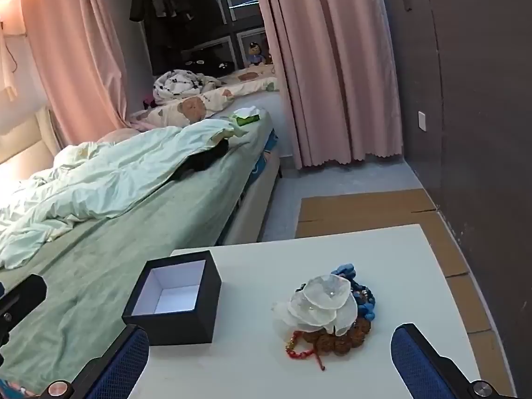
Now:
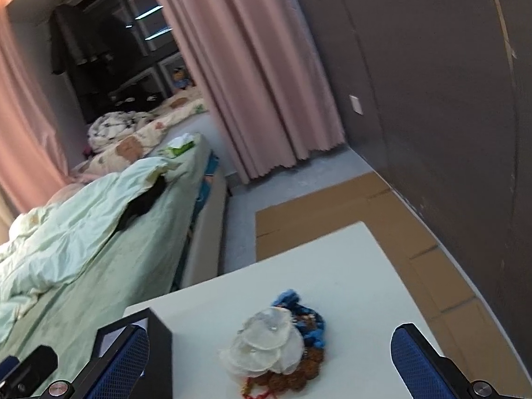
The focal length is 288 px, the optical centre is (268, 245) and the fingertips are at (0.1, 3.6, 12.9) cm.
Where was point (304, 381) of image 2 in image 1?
[349, 347]
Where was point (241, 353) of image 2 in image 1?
[300, 308]
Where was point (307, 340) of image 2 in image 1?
[360, 310]
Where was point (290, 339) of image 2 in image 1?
[346, 305]
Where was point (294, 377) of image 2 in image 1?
[342, 341]
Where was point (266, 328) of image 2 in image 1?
[324, 292]
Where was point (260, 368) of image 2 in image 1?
[316, 323]
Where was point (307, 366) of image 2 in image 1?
[355, 333]
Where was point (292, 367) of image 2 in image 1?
[344, 330]
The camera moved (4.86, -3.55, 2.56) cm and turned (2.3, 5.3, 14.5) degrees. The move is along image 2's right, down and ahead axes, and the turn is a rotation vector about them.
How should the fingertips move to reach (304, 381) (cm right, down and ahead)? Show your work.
Match in image 1: (349, 347)
Lens distortion: too large to triangulate
Estimated depth ~ 25.3 cm
Right of the camera ~ 3.5 cm
Down from the camera ~ 13.0 cm
From the fingertips = (right, down, depth) - fingertips = (3.5, 13.0, 25.3) - (0.1, 3.6, 12.9) = (3.4, 9.4, 12.4) cm
Between the fingers? no
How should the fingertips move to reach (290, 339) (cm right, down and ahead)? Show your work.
Match in image 1: (346, 305)
Lens distortion: too large to triangulate
Estimated depth ~ 26.4 cm
Right of the camera ~ 2.0 cm
Down from the camera ~ 9.0 cm
From the fingertips = (right, down, depth) - fingertips = (2.0, 9.0, 26.4) - (0.1, 3.6, 12.9) = (1.9, 5.4, 13.5) cm
Between the fingers? no
